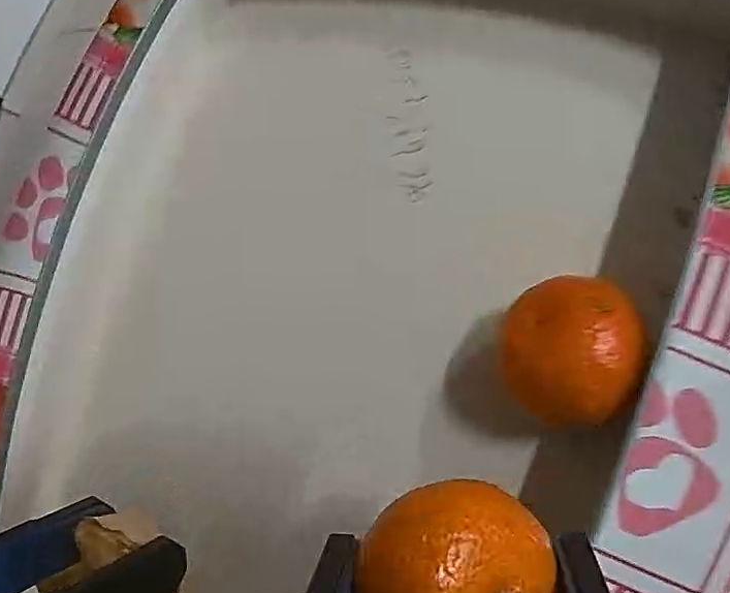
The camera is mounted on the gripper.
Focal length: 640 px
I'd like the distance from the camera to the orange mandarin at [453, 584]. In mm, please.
It's about 94mm away.
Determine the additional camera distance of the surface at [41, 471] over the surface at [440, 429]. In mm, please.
Depth difference is 56mm.
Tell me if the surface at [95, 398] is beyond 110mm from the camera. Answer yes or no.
yes
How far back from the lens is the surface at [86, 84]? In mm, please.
Somewhere near 243mm.
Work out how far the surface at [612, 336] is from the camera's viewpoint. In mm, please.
139mm.
